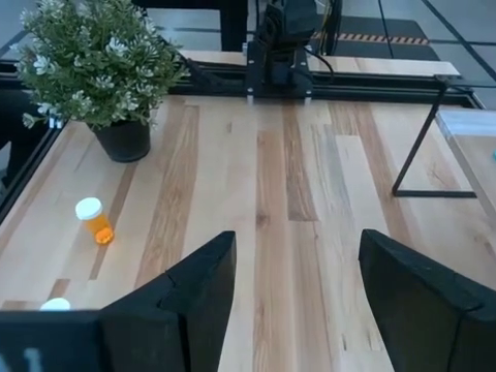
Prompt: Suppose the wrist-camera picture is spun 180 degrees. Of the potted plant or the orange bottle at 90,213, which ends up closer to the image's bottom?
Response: The potted plant.

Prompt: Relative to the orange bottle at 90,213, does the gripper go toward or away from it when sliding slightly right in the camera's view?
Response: Away from.

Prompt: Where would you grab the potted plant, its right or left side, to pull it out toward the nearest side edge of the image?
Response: Left.

